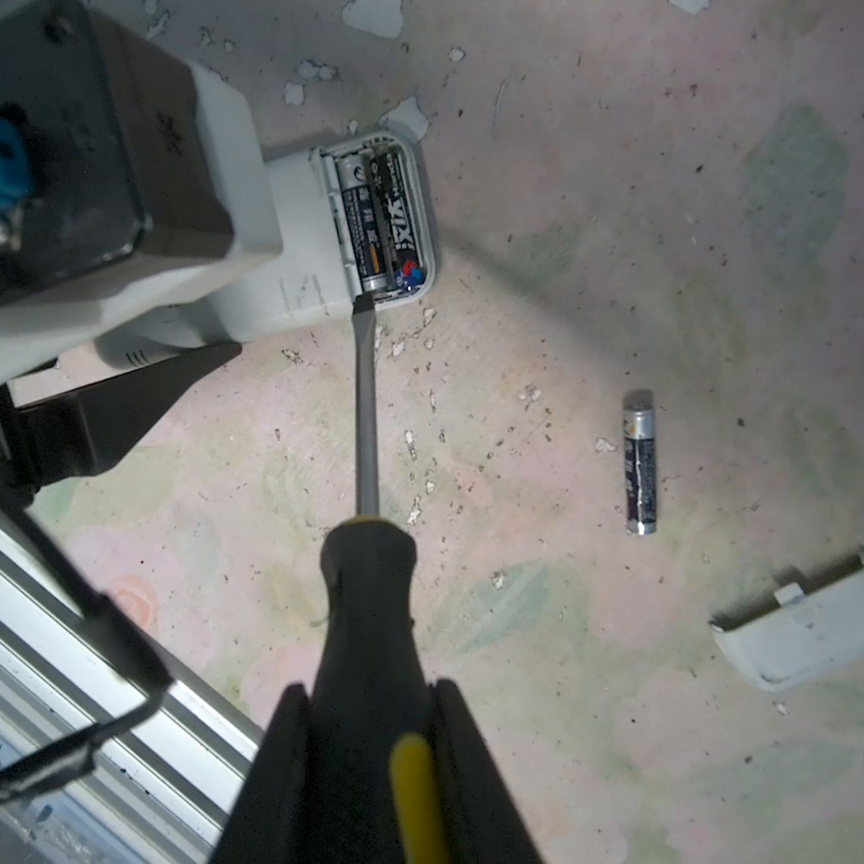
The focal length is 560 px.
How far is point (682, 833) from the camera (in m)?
0.22
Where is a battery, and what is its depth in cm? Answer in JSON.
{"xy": [639, 407], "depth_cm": 19.2}
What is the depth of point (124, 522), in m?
0.24
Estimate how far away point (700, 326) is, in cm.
19.1
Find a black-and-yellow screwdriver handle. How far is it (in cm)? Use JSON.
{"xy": [369, 693], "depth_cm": 8.1}
